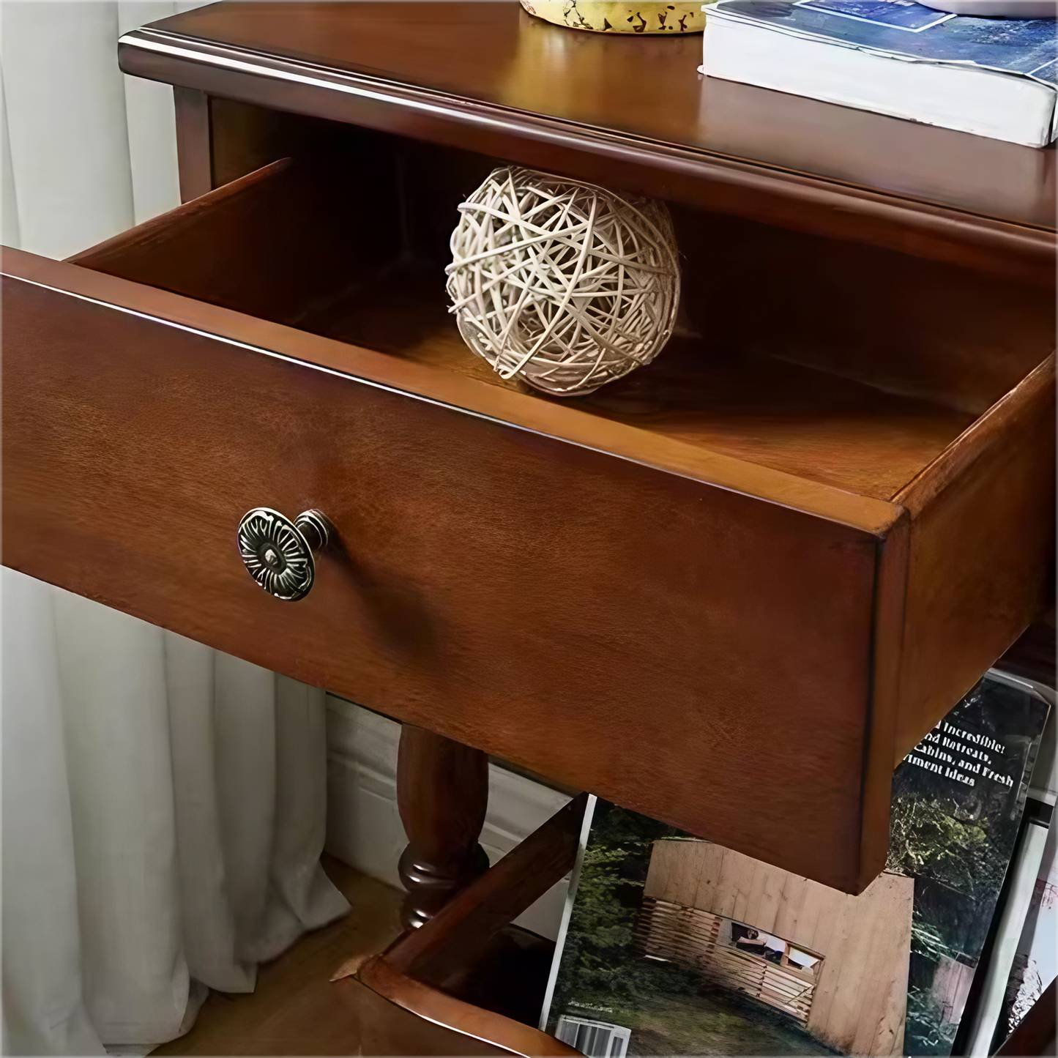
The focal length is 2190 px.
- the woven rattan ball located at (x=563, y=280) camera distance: 83.4 centimetres
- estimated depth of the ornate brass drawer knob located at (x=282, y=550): 77.6 centimetres
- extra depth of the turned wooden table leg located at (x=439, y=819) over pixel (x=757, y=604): 41.0 centimetres
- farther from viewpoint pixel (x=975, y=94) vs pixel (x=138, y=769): pixel (x=138, y=769)
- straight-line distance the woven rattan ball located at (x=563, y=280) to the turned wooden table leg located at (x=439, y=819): 37.3 centimetres
